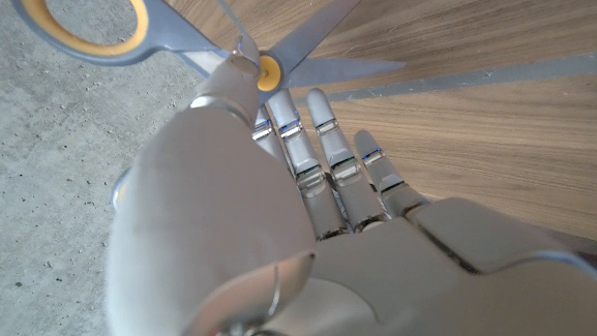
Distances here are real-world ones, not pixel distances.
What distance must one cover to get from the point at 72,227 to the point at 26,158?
0.147 metres

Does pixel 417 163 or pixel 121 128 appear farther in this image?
pixel 121 128

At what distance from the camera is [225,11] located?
40.1 cm

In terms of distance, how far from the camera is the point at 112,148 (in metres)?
0.495

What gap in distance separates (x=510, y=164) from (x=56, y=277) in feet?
2.722

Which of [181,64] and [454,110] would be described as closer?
[454,110]

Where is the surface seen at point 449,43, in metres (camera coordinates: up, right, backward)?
(0.114, 0.151, -0.239)

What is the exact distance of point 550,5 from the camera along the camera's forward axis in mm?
181

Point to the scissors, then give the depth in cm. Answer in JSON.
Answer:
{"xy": [267, 72], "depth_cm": 12.6}

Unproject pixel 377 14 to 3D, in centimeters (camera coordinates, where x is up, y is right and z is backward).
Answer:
(15.3, 8.5, -25.9)

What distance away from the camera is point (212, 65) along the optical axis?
0.385 feet

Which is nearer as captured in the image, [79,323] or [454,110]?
[454,110]

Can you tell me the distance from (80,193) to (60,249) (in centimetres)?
11.4

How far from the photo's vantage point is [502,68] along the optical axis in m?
0.229

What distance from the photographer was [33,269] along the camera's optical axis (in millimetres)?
441

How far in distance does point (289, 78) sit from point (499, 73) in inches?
8.99

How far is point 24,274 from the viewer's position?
0.433 meters

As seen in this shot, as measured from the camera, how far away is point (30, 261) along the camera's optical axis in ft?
1.431
